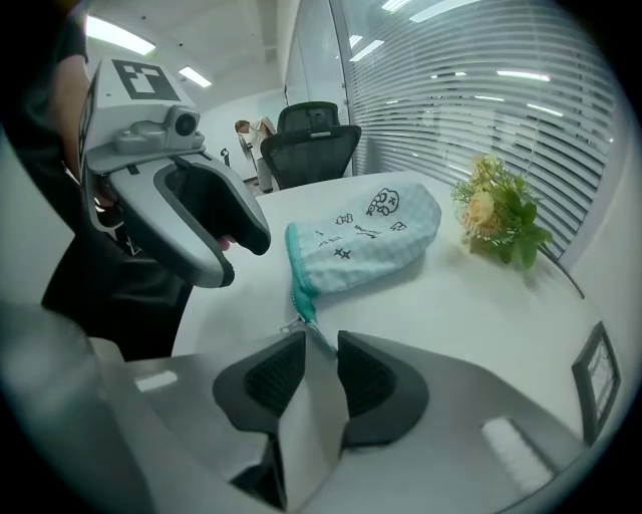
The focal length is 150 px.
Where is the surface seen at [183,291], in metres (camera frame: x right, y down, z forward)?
(-0.205, 0.053, 0.178)

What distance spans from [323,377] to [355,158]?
1.160 meters

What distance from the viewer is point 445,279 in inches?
5.53

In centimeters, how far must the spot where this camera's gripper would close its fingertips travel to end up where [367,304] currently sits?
6.0

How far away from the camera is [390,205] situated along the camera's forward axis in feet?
0.560

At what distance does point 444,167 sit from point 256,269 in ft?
1.920

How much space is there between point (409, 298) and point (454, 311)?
0.159 feet

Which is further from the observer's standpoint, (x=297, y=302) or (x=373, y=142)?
(x=373, y=142)

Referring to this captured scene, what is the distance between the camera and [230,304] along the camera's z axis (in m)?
0.155

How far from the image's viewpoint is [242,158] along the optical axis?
376.8 cm

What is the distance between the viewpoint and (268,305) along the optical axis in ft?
0.492

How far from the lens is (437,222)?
145mm

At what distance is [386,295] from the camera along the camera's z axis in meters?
0.140

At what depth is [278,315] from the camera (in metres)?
0.141

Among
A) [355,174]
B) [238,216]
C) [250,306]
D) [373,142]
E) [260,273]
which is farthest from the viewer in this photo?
[355,174]

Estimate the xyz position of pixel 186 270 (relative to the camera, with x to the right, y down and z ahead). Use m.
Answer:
(-0.069, 0.007, 0.062)

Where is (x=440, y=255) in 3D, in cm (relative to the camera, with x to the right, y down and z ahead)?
(15.4, -0.1, 16.6)

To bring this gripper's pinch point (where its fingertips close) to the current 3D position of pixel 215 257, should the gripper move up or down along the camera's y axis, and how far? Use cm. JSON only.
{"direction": "up", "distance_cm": 5.2}

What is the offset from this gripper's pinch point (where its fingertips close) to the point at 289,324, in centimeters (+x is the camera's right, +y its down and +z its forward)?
(-2.2, 1.0, 2.5)

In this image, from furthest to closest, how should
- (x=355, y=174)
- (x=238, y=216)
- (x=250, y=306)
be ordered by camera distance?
(x=355, y=174) → (x=250, y=306) → (x=238, y=216)

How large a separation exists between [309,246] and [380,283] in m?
0.089

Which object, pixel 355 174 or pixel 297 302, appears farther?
pixel 355 174

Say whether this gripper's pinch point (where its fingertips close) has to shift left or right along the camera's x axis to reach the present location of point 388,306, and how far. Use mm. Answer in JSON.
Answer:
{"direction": "right", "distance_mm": 70}

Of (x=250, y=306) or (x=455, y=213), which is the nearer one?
(x=250, y=306)

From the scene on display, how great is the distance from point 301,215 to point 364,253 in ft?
0.606

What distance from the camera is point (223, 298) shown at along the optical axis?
0.163 m

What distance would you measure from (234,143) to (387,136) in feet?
16.025
